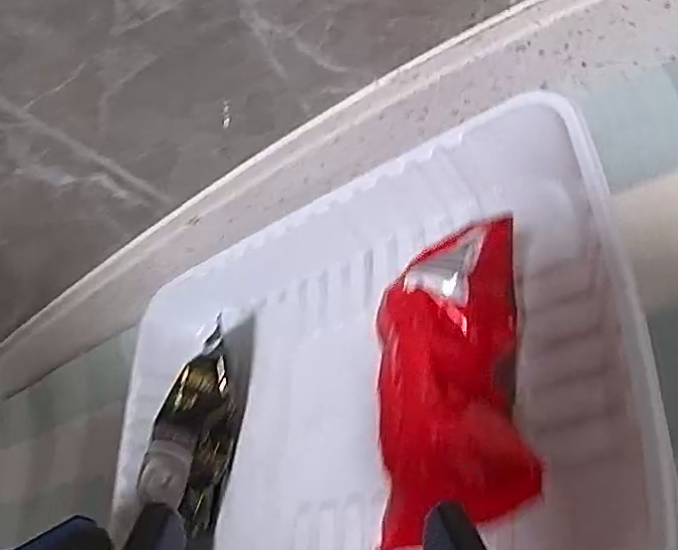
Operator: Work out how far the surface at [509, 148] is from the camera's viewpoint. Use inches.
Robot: 9.9 inches
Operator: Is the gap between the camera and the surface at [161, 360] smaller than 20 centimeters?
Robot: no
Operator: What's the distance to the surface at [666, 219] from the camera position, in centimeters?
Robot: 20.6 centimeters
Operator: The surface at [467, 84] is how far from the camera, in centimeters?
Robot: 24.8 centimeters
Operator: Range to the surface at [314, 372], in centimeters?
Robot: 29.3 centimeters
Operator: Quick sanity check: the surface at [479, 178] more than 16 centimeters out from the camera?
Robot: yes
